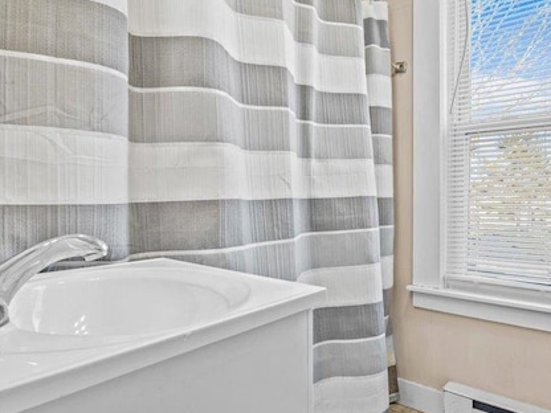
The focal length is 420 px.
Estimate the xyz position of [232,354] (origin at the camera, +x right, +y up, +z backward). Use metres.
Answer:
(-0.05, -0.18, -0.54)

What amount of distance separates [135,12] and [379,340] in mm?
1275

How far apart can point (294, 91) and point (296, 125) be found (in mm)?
107

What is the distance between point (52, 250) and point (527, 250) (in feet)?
4.76

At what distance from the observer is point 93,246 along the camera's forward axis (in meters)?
0.67

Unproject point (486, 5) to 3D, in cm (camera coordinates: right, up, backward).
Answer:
(82, 78, -151)

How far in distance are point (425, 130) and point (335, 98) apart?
0.43 meters

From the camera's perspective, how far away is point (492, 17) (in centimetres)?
149

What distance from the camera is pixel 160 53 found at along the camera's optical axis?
3.50 feet

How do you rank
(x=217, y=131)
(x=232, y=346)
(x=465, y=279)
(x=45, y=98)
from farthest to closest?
1. (x=465, y=279)
2. (x=217, y=131)
3. (x=45, y=98)
4. (x=232, y=346)

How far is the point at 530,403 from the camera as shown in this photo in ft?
4.54

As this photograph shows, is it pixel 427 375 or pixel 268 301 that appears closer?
pixel 268 301

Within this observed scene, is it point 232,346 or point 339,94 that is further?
point 339,94

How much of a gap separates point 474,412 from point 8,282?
153 centimetres

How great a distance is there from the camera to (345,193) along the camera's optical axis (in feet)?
4.89

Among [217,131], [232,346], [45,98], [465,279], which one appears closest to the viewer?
[232,346]

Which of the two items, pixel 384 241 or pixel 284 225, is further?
pixel 384 241

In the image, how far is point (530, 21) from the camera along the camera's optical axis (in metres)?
1.39

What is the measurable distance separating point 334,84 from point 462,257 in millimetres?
851

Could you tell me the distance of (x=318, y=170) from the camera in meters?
1.45

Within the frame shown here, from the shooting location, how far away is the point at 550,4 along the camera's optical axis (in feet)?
4.41

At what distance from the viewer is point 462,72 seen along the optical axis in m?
1.57

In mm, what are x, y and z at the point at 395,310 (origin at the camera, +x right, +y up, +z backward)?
(533, -458, -1793)
